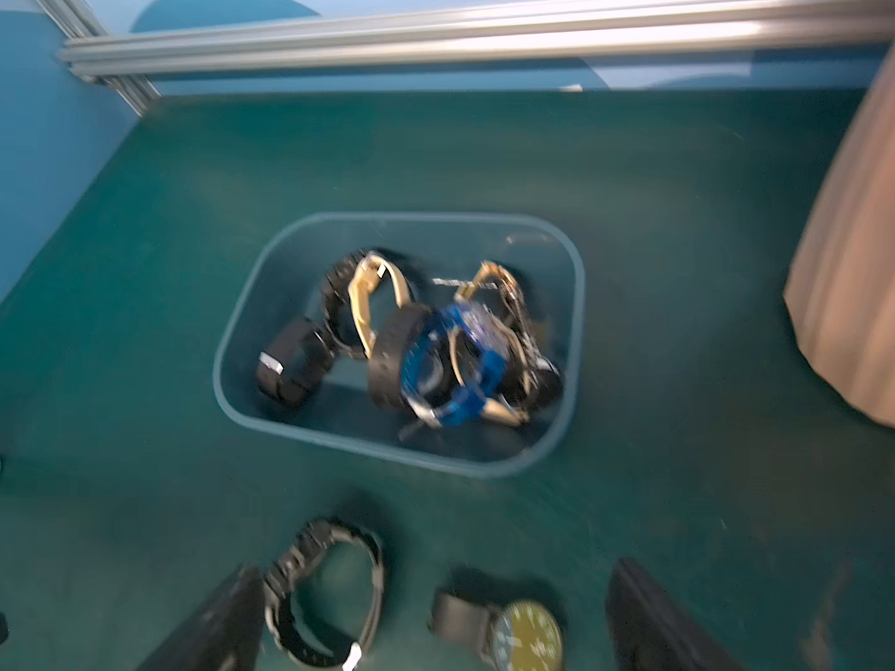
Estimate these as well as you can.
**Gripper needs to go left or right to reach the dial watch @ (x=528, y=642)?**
right

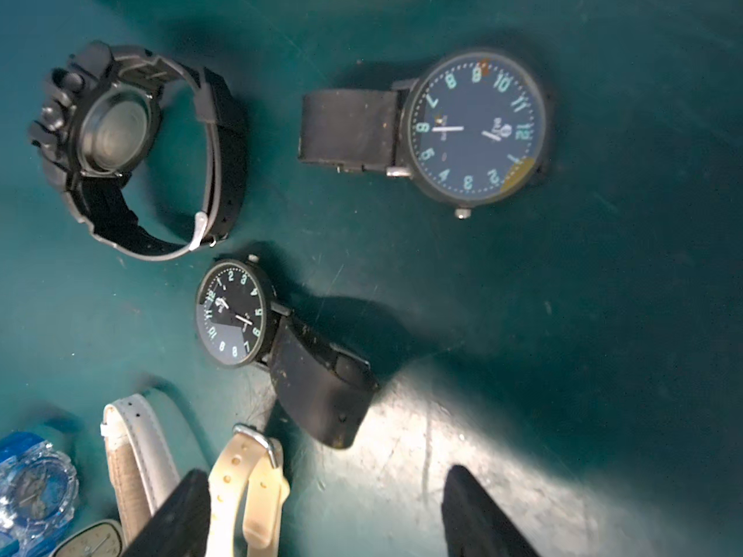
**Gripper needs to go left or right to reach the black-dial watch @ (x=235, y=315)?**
left

